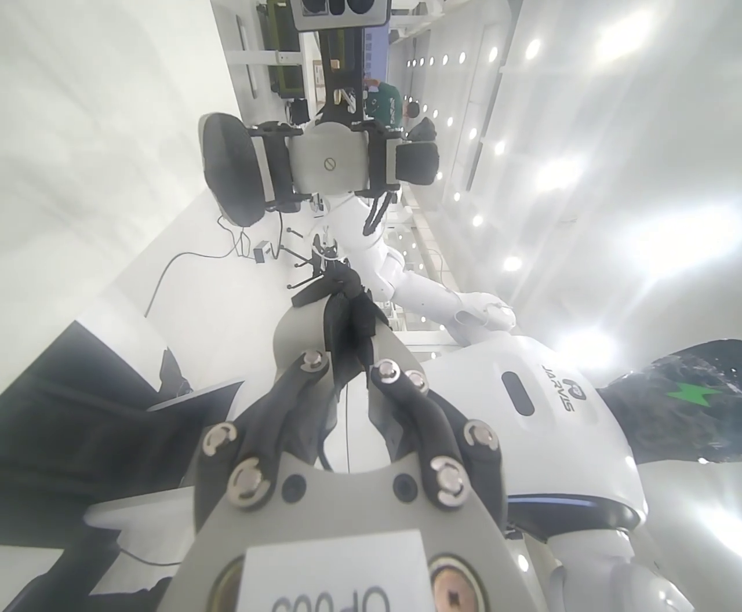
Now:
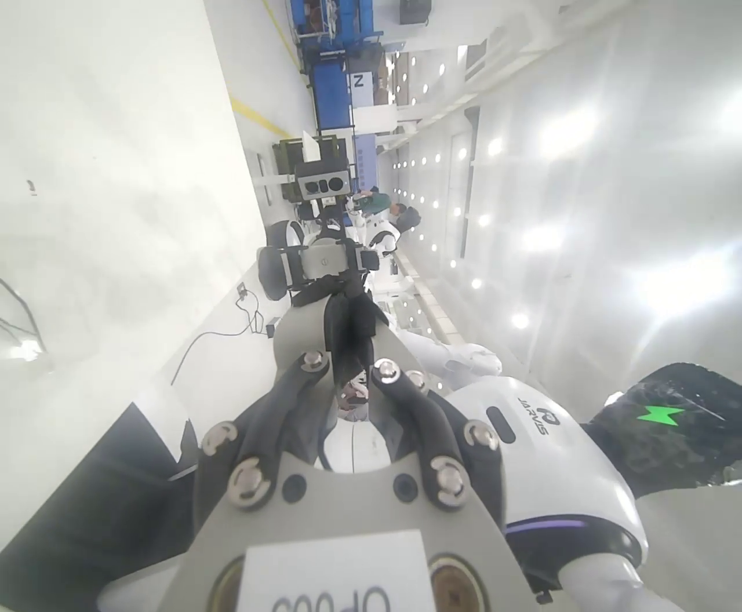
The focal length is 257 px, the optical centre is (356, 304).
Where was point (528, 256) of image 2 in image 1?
[538, 195]
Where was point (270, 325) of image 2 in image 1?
[258, 250]
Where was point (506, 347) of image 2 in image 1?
[493, 289]
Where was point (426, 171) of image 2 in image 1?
[445, 75]
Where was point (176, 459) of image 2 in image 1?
[156, 388]
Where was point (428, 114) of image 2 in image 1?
out of view
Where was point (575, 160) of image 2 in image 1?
[624, 77]
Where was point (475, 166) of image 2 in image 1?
[504, 74]
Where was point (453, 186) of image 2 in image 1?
[473, 99]
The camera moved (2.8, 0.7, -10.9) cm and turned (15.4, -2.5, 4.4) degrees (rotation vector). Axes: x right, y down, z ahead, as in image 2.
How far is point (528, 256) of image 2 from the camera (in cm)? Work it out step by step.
Match in image 1: (538, 195)
Lens distortion: small
Without the rotation = (538, 195) rotated by (-15.4, 2.5, -4.4) degrees = (534, 255)
Parallax in x = 534 − 528 = 6 px, too small to triangulate
Estimated depth ≈ 429.8 cm
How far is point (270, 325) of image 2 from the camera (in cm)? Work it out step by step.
Match in image 1: (258, 250)
Lens distortion: small
Without the rotation = (258, 250) rotated by (-15.4, 2.5, -4.4) degrees = (271, 327)
Parallax in y = 327 − 325 = 2 px, too small to triangulate
Estimated depth ≈ 239.4 cm
